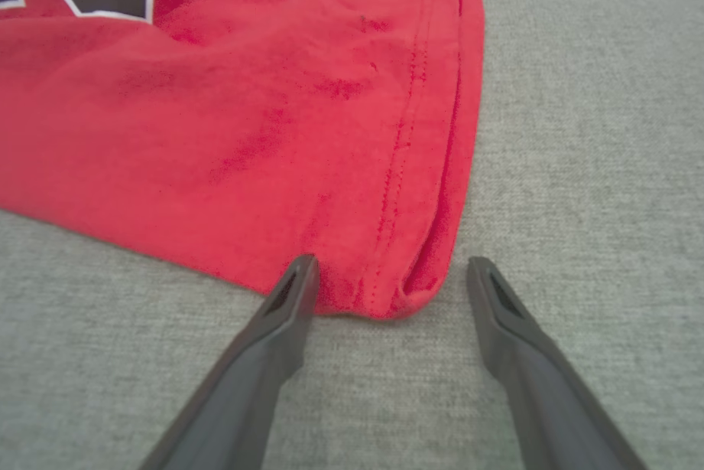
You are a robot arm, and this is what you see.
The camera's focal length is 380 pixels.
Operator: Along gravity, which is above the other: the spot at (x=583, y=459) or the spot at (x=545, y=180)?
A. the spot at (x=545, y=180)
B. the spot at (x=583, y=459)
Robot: B
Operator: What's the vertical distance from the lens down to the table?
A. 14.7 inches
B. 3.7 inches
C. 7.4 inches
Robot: B
